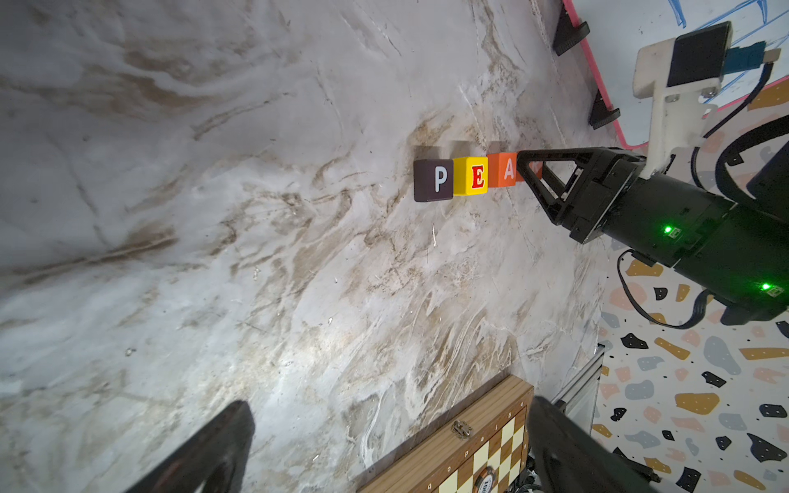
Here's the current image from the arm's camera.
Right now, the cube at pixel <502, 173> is 23.2cm from the gripper tips.
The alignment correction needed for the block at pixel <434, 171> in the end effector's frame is 3.3cm right and 4.6cm up.
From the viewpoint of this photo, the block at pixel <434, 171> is 20.9cm away.
